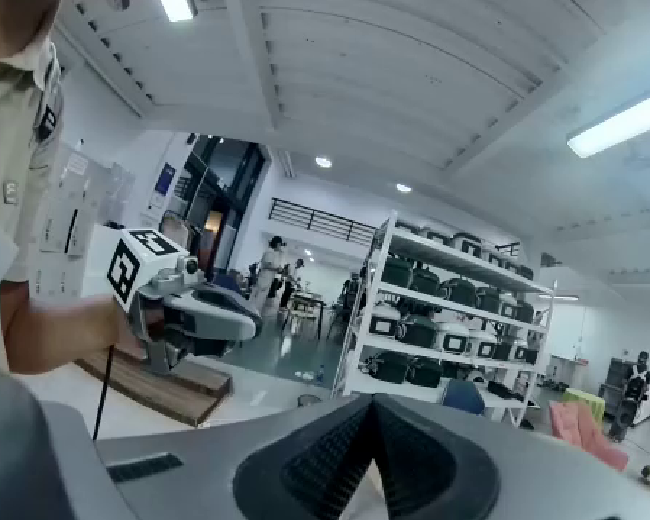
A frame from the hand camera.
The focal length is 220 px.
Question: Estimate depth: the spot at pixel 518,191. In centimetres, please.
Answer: Approx. 184.0 cm.

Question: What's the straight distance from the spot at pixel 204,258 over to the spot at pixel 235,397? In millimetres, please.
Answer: Approx. 4617 mm.

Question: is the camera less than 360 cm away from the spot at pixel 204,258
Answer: No.

